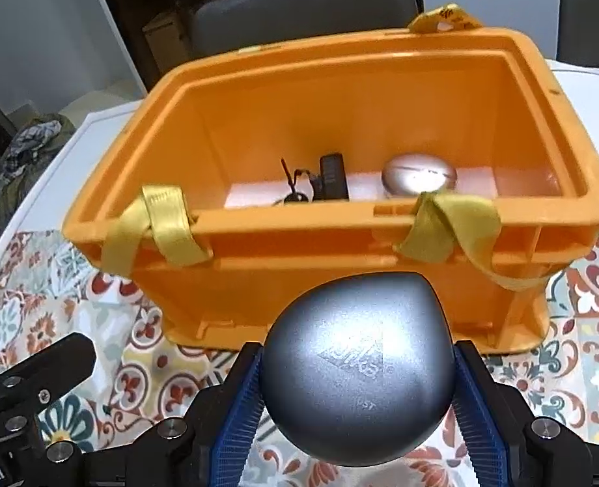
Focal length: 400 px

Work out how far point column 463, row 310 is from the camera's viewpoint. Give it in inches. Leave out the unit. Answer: 8.9
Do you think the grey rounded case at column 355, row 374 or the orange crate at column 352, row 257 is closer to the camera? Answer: grey rounded case
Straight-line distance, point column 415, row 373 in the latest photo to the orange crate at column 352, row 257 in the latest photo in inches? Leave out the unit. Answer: 3.7
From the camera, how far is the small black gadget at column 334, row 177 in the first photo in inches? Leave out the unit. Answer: 13.0
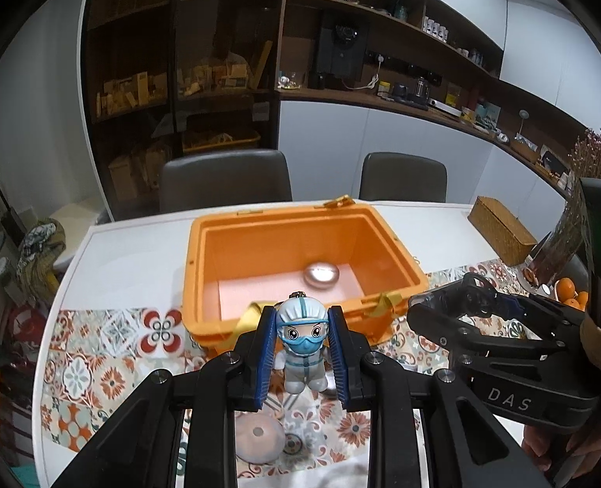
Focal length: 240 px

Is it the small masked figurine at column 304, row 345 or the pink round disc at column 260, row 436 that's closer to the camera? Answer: small masked figurine
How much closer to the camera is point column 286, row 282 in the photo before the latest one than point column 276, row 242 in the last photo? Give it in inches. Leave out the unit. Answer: 6.7
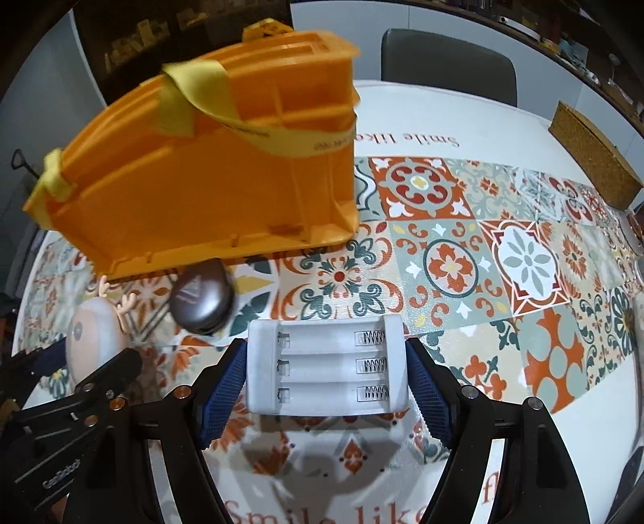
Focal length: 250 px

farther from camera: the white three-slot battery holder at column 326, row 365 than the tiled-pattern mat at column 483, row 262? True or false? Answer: false
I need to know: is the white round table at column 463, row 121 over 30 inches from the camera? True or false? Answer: false
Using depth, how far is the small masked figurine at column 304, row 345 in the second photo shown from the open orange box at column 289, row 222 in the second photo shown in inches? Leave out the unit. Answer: 11.0
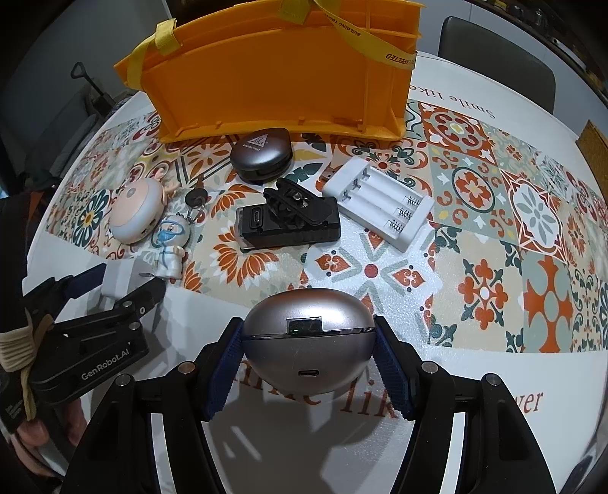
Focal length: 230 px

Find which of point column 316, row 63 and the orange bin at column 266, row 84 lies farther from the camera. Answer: orange bin at column 266, row 84
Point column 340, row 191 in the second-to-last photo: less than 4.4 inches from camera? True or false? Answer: false
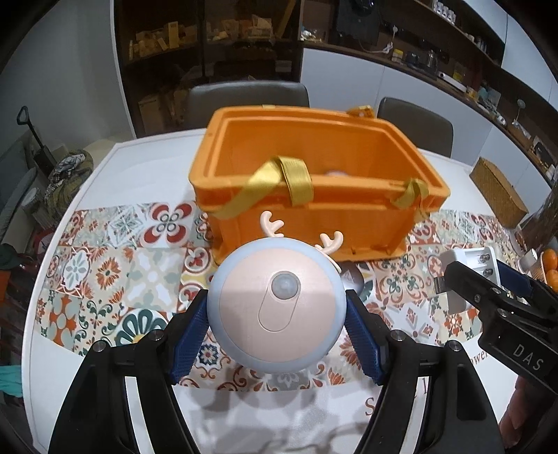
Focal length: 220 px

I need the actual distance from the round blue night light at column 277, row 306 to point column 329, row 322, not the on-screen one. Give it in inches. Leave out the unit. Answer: 1.0
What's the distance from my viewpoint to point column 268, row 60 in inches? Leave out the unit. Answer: 37.5
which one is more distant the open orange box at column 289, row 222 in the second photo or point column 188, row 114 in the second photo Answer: point column 188, row 114 in the second photo
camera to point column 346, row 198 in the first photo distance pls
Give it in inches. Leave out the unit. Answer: 12.3
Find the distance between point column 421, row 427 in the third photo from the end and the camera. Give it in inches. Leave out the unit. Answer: 5.2
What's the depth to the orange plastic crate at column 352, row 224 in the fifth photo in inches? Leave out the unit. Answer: 9.4
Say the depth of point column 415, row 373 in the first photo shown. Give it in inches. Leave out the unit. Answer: 3.6
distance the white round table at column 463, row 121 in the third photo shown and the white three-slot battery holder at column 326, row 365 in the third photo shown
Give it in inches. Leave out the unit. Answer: 16.8
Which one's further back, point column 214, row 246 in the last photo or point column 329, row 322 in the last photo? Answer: point column 214, row 246 in the last photo
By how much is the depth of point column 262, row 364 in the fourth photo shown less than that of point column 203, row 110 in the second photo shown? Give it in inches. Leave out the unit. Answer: 43.0
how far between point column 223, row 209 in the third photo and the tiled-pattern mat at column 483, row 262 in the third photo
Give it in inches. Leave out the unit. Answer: 8.4
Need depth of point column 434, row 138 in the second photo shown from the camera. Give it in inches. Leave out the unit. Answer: 42.5
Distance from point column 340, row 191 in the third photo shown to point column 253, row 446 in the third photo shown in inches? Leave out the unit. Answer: 7.6
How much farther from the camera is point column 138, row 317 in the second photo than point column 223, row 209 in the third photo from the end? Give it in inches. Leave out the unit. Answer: 7.4
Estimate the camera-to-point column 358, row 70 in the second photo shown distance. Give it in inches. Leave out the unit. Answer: 41.7
